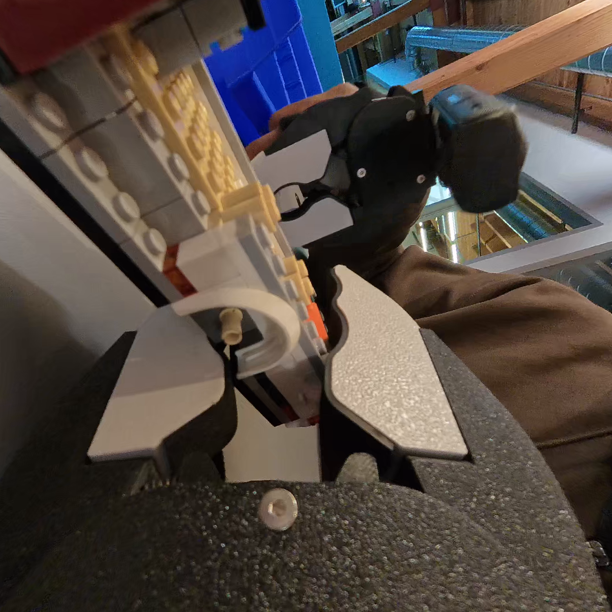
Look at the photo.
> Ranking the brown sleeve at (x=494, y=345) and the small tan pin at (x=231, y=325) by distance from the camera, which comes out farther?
My answer is the brown sleeve.
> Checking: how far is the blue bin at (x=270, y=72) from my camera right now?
It's about 0.459 m away.
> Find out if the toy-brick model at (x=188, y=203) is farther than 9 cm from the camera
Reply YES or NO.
NO
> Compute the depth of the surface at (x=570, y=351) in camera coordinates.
Around 0.298 m.
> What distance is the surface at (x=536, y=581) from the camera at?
The surface at (x=536, y=581) sits about 0.050 m away.
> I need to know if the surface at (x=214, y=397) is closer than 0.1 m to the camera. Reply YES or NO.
YES
